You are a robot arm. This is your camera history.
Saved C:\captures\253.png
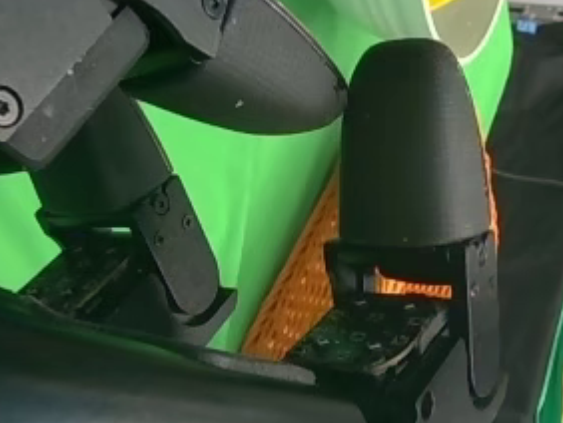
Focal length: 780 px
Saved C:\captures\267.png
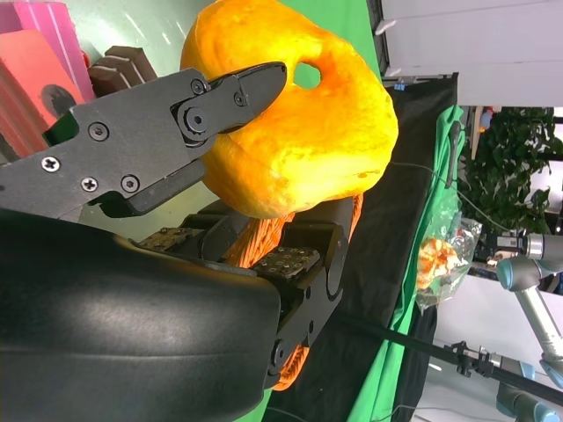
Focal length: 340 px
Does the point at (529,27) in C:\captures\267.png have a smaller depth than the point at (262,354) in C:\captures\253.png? no
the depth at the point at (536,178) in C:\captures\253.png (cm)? 113.2 centimeters
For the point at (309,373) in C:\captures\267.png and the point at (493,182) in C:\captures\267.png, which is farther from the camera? the point at (493,182) in C:\captures\267.png
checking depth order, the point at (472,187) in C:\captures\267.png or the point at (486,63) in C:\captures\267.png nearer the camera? the point at (486,63) in C:\captures\267.png
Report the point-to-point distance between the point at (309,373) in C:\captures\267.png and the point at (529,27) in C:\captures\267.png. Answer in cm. 239.4 centimeters
